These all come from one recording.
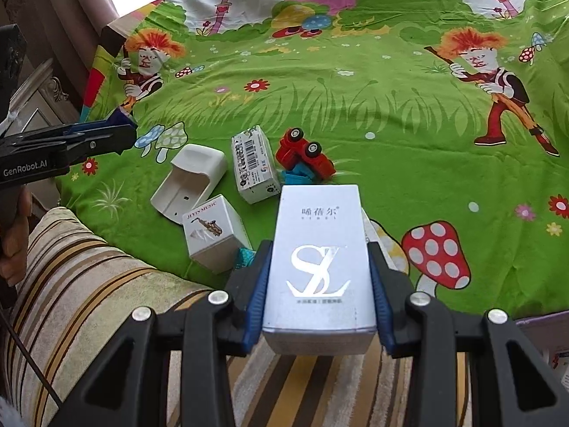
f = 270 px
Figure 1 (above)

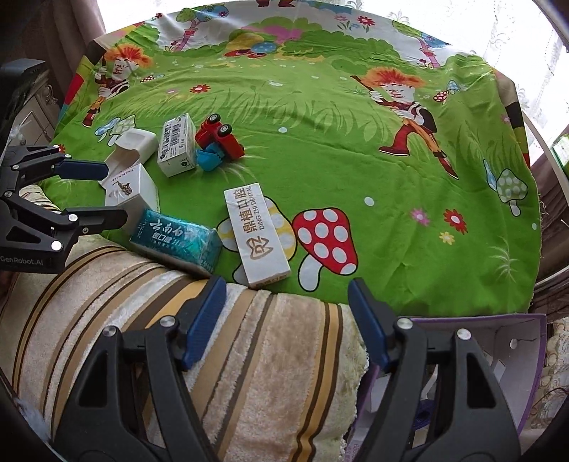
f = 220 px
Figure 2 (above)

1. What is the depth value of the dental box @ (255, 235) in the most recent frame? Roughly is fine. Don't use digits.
one hundred fifty-five millimetres
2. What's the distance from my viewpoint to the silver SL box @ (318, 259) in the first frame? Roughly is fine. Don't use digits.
one hundred seven millimetres
